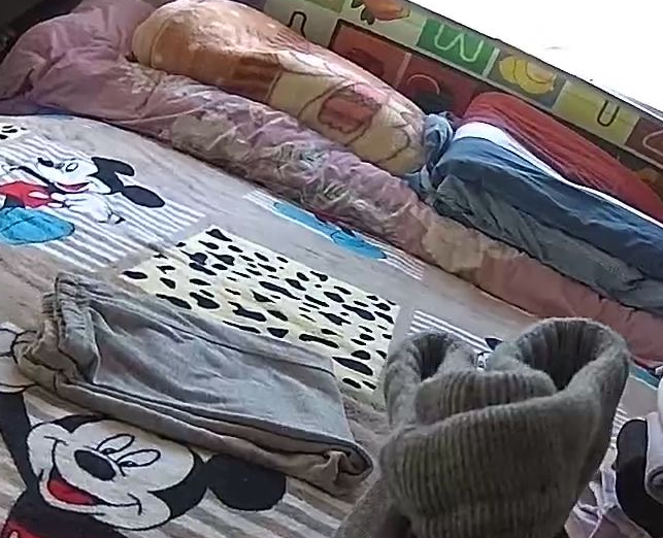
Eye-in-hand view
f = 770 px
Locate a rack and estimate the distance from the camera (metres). no rack in view
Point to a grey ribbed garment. (500, 436)
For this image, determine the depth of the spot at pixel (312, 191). 1.26 m
